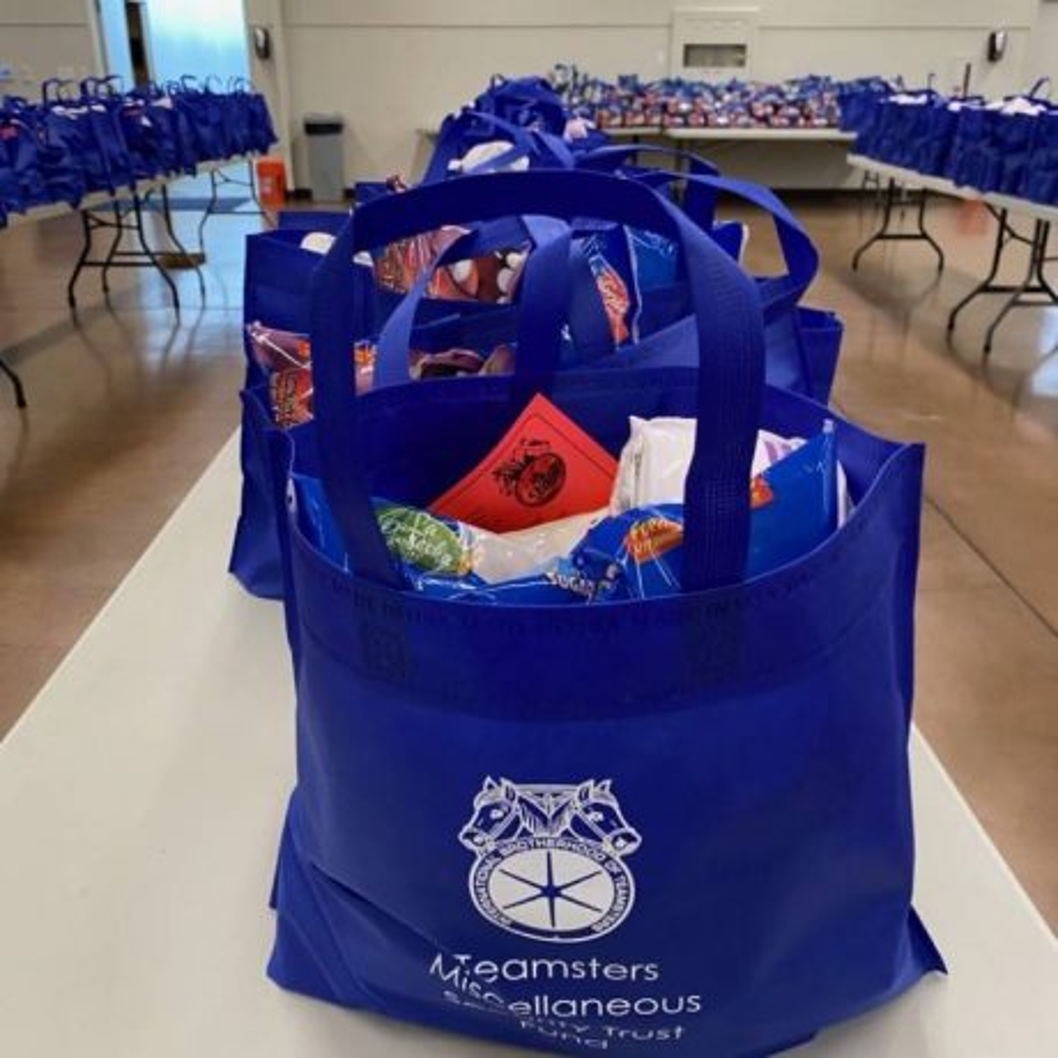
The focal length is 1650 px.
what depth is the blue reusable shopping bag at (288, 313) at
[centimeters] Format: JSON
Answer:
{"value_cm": 144.4}
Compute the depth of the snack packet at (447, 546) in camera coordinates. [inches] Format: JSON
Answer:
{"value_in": 37.1}
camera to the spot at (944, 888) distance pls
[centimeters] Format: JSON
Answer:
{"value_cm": 102.2}
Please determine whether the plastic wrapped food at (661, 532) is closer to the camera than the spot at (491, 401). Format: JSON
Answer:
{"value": true}
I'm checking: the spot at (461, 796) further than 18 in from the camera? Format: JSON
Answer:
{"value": true}
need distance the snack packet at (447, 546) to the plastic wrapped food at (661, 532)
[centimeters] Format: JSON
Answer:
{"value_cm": 14.1}
